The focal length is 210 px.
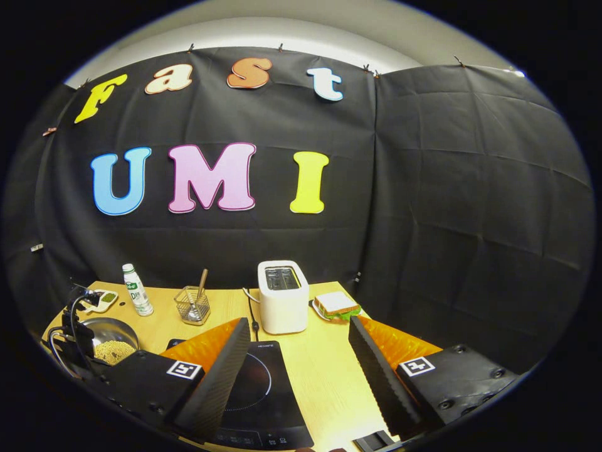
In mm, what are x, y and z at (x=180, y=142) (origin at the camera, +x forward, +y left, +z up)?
(654, 492, 398)

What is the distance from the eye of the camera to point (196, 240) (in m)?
0.78

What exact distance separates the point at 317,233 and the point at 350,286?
17.13 inches

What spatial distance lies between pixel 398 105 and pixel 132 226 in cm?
143.7

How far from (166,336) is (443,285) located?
1038mm

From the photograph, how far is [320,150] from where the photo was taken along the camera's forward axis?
0.85 metres

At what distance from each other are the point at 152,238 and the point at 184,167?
373 millimetres

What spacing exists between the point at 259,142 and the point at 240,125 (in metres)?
0.12

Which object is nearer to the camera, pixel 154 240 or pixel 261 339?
pixel 261 339

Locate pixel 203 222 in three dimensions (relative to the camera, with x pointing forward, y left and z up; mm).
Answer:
(771, 407, 18)

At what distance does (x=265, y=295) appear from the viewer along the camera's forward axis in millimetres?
452

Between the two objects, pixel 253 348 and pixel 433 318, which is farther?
pixel 433 318

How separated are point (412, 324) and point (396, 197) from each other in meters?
0.71

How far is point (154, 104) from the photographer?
1.799 feet

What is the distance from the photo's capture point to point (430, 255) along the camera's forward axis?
2.410ft

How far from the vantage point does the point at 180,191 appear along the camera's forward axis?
2.326 ft

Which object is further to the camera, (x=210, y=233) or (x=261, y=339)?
(x=210, y=233)

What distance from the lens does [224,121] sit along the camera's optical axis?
0.69 meters

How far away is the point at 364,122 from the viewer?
2.898 ft

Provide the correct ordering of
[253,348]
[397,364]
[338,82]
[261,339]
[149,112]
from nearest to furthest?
[397,364], [253,348], [261,339], [149,112], [338,82]

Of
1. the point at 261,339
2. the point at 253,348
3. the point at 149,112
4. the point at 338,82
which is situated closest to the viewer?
the point at 253,348

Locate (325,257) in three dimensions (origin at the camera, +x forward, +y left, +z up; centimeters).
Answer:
(98.3, -12.4, -17.8)

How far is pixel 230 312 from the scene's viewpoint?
0.57 meters
